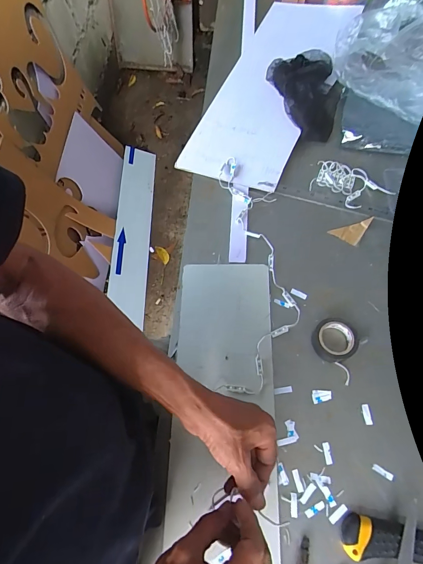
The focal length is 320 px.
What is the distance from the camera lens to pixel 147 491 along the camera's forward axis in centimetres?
31.9

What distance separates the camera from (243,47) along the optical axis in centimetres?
78.7

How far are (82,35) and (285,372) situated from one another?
1.797 meters

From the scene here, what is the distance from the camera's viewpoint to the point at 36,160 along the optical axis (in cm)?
114.0

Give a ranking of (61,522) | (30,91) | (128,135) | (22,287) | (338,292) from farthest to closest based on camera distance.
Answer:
(128,135) > (30,91) > (338,292) > (22,287) > (61,522)

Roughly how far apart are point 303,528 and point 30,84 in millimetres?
1464

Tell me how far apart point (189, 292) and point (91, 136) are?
1.220 metres

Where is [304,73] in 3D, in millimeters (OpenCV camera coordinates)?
(183, -411, 638)

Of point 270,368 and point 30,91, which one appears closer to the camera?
point 270,368

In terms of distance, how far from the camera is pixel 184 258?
540 mm

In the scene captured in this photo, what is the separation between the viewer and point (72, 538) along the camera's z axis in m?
0.227

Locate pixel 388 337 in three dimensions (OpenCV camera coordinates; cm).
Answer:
(25.5, 7.9, 46.6)

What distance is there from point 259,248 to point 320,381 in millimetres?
226

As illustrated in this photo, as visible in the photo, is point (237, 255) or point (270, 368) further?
point (237, 255)

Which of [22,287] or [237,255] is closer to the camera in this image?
[22,287]

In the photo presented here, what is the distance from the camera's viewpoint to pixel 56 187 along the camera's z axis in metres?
1.222

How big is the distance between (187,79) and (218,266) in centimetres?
180.6

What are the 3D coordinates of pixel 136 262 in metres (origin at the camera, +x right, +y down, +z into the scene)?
(-0.384, -0.100, 1.665)

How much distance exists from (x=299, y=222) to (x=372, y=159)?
0.208 metres

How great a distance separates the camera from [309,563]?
369 millimetres

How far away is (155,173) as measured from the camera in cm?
163.3

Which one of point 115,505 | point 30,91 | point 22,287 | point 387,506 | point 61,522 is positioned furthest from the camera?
point 30,91

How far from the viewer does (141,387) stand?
33.2 centimetres
